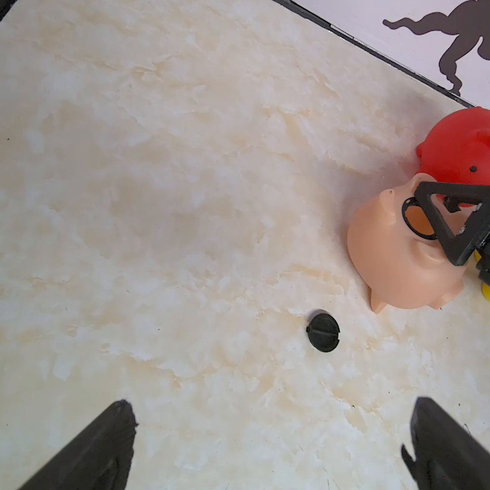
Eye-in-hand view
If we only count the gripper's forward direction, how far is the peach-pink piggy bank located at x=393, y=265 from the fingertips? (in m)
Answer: 0.188
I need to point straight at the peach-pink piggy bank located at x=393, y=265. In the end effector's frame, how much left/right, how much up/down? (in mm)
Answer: 114 to the right; 65 down
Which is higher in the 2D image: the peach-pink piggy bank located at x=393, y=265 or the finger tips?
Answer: the peach-pink piggy bank located at x=393, y=265
